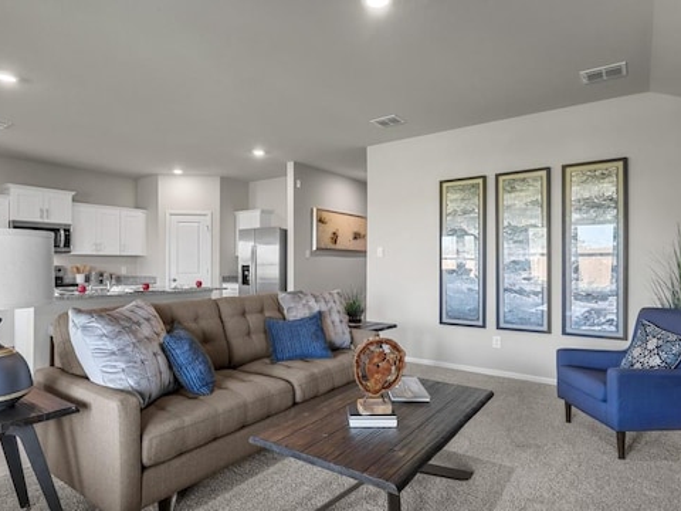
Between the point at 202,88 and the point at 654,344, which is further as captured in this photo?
the point at 202,88

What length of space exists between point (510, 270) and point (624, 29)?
227cm

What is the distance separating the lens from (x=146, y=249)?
23.8ft

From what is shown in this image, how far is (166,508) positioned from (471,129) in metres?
4.26

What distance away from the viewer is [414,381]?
2372 millimetres

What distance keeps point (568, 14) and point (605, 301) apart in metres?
2.44

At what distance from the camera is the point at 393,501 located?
1.63 m

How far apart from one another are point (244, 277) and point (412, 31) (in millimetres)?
5105

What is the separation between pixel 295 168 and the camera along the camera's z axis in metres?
6.40

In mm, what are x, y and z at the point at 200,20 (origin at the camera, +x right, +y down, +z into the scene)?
(-820, -1376, 2577)

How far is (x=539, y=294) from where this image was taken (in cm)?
421

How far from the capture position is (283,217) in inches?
299

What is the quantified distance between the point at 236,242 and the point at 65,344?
5388 mm

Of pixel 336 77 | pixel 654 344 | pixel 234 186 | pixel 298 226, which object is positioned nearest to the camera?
pixel 654 344

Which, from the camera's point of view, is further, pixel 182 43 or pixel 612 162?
pixel 612 162

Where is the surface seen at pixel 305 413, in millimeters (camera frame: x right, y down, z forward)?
(-156, 710, 1980)

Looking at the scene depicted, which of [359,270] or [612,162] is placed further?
[359,270]

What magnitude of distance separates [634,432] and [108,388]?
300 centimetres

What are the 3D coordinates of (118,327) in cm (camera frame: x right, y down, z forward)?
(-108, 35, 214)

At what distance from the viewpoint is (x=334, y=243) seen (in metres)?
7.11

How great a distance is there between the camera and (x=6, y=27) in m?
2.62

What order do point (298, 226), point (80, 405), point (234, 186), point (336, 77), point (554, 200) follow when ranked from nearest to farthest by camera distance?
point (80, 405)
point (336, 77)
point (554, 200)
point (298, 226)
point (234, 186)

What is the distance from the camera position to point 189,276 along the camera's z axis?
287 inches
